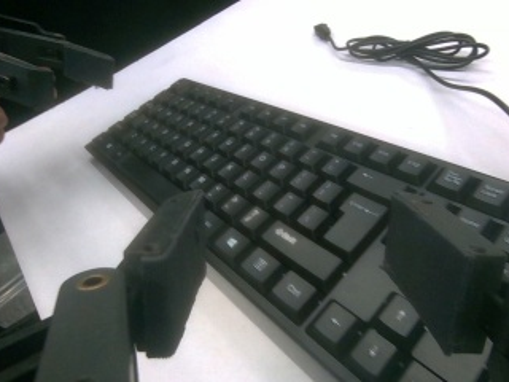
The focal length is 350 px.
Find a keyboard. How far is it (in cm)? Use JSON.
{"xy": [299, 179], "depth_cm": 20.7}
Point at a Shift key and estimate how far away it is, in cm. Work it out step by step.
Position in the image: (299, 250)
Edges: (292, 264), (308, 240)
Size in the image = √((308 − 292)² + (264 − 240)²) = 29 px
Actual size ≈ 1.5 cm
Distance from the camera = focal length × actual size / size in the image = 350 × 1.5 / 29 = 18.1 cm
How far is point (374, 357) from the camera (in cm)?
13.1
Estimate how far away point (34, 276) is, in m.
0.242
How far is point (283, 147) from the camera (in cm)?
23.5
